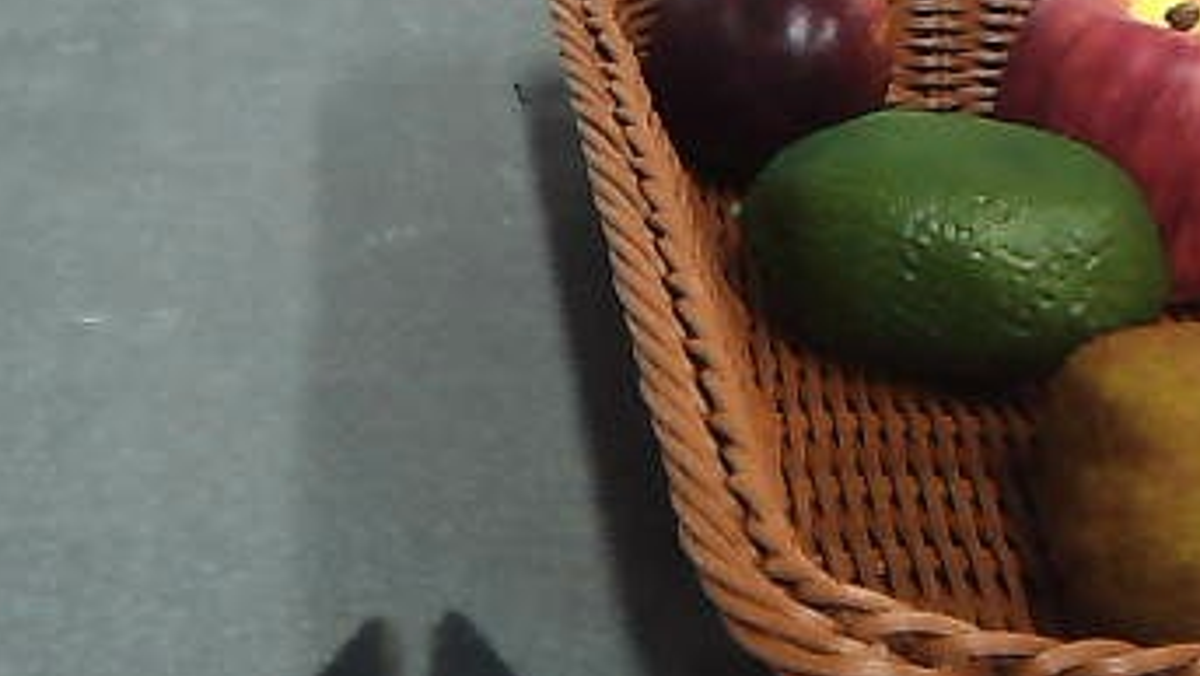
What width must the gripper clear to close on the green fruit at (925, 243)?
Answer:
0.057 metres
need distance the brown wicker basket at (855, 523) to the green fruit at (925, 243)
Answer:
0.058 metres
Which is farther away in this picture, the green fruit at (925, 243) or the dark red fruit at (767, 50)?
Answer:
the dark red fruit
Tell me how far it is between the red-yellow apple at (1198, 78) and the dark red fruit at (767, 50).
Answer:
0.094 metres
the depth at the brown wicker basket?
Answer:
0.304 metres
